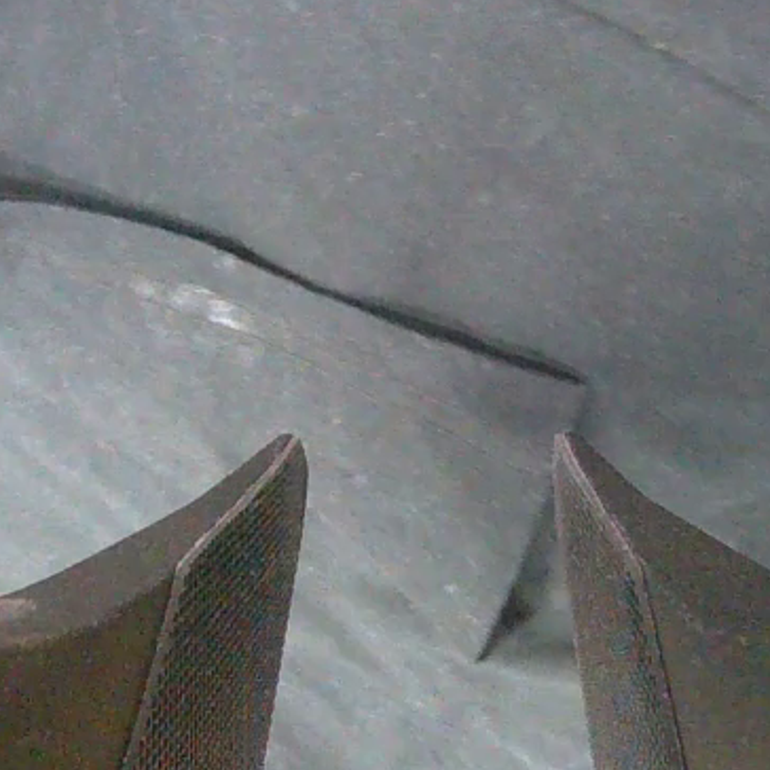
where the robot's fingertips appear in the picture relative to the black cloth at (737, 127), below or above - below
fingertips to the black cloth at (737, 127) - 7.7 cm
